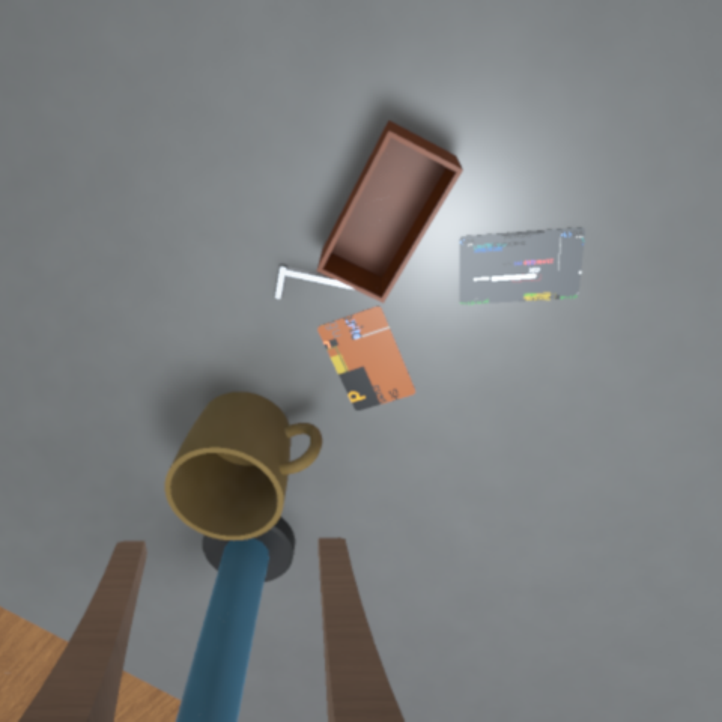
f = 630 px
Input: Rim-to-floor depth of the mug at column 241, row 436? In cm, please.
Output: 8.3
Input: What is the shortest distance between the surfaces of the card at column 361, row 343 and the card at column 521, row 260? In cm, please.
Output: 5.7
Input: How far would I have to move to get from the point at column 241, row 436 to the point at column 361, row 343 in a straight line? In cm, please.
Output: 12.1
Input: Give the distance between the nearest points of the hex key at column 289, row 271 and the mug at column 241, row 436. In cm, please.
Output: 9.4
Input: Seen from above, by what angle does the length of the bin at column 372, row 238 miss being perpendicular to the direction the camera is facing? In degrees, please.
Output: 62
